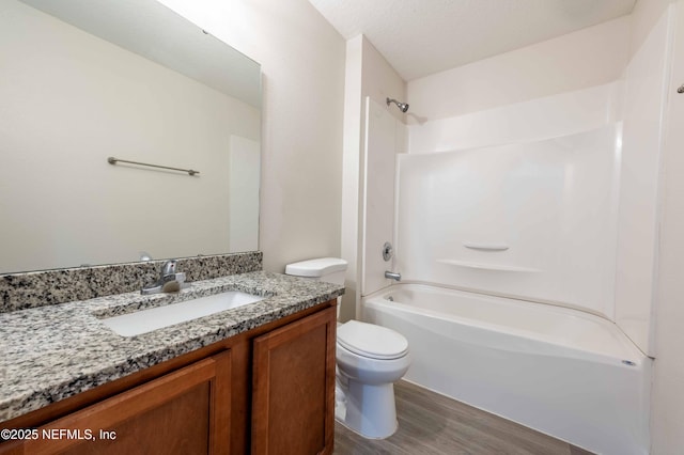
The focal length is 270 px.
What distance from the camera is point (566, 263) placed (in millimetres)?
1882

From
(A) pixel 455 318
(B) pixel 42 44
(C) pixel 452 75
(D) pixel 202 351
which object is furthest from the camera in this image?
(C) pixel 452 75

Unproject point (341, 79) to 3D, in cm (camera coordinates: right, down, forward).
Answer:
(0, -110, 199)

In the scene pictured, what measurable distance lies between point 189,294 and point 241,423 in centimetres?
47

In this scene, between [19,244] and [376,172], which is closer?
[19,244]

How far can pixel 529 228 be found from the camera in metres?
2.02

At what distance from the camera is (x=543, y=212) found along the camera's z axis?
198 centimetres

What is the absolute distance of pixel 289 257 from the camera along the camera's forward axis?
1.61m

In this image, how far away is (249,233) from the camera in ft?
4.55

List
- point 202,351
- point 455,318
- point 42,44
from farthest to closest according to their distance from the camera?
1. point 455,318
2. point 42,44
3. point 202,351

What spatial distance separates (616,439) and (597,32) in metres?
2.43

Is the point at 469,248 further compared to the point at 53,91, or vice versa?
the point at 469,248

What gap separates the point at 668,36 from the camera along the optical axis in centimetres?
120

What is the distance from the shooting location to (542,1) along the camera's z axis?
1.63 m

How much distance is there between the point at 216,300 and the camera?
108cm

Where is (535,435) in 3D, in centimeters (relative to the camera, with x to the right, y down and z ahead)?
(101, 108, 139)

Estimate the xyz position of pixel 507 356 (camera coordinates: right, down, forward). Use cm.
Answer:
(93, 72, 150)

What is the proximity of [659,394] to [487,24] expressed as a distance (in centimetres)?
224

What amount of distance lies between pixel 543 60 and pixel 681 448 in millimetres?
2334

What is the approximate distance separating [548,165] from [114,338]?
253 cm

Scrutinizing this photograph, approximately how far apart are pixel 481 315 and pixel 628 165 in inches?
52.6

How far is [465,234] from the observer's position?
7.47 ft
